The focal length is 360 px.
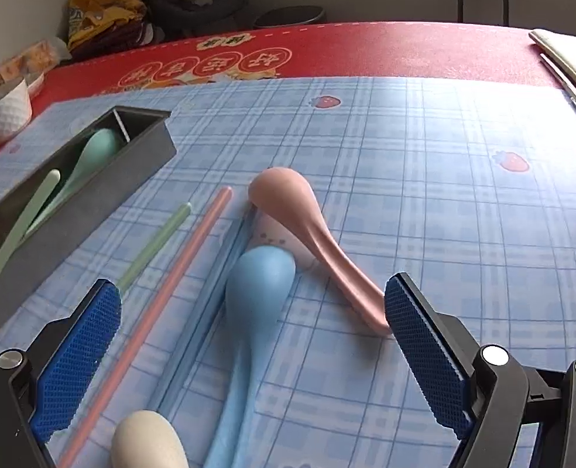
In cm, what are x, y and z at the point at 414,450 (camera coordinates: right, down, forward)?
(5.7, 9.5, 13.1)

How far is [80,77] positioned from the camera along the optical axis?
588 millimetres

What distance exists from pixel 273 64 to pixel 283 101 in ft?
0.361

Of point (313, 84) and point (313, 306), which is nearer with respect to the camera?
point (313, 306)

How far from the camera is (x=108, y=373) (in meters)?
0.176

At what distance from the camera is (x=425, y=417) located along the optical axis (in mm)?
140

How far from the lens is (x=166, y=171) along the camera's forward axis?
0.299 m

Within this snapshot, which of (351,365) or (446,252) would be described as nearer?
(351,365)

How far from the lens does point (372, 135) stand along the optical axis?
282mm

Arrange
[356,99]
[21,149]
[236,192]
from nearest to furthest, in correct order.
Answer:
1. [236,192]
2. [356,99]
3. [21,149]

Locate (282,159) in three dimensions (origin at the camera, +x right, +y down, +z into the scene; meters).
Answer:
(-0.004, -0.059, 0.281)

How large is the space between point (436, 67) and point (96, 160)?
1.205 ft

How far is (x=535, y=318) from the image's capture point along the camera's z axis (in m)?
0.156

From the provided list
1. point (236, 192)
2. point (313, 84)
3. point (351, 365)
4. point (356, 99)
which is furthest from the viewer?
point (313, 84)

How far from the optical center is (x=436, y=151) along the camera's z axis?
0.835 ft

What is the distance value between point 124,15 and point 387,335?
1.057m

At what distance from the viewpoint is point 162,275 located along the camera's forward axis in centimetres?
22.1

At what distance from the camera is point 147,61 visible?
54.0 cm

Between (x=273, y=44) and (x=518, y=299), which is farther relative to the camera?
(x=273, y=44)

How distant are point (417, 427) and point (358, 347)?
2.02 inches

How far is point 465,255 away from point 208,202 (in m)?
0.179

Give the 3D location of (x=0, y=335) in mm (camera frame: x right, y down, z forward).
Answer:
(-207, 85, 199)

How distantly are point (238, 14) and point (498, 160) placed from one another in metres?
1.204
